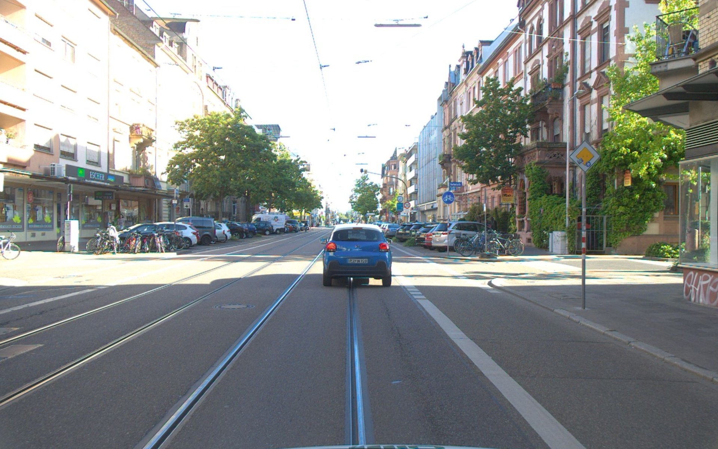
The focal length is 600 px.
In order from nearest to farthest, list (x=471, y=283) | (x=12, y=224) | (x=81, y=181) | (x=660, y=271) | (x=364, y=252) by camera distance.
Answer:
(x=364, y=252), (x=471, y=283), (x=660, y=271), (x=12, y=224), (x=81, y=181)

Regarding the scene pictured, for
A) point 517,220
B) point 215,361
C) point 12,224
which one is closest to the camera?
point 215,361

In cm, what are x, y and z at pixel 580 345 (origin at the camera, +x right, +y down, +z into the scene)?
(277, 153, 776)

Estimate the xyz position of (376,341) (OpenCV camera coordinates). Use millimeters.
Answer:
(158, 1513, 7945)

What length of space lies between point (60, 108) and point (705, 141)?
34907 millimetres

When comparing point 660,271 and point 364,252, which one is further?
point 660,271

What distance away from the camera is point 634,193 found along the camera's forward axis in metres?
28.4

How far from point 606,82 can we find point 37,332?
28.3 m

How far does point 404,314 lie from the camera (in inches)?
400

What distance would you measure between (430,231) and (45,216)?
21.9m

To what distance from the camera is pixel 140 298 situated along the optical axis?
39.9ft

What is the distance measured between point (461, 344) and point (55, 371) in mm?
4657

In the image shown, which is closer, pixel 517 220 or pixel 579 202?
pixel 579 202

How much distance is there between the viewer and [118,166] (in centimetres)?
4548

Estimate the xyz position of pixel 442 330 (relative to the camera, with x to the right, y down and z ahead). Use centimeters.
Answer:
(110, 149, 862)

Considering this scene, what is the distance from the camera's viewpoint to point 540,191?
34020 millimetres

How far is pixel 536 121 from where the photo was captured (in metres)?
41.2

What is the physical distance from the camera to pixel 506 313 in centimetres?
1048

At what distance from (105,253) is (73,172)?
773 cm

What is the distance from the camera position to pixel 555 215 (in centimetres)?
3045

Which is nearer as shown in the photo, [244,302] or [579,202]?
[244,302]

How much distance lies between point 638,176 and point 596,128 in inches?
156

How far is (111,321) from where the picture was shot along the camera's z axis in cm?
929
